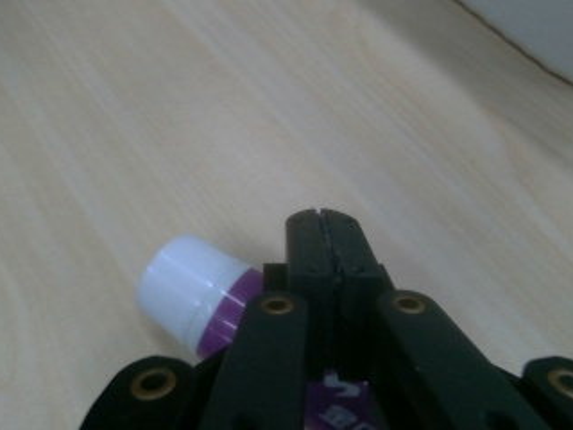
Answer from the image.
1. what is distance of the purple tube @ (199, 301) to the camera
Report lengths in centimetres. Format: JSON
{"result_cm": 9.1}
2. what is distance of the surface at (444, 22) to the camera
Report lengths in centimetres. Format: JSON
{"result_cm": 18.3}
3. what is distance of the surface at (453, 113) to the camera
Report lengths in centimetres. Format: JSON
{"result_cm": 16.3}
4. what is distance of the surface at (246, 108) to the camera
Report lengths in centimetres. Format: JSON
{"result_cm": 16.4}
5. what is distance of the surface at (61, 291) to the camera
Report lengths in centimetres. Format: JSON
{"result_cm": 13.5}
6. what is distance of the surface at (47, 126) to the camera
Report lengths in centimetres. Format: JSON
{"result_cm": 16.0}
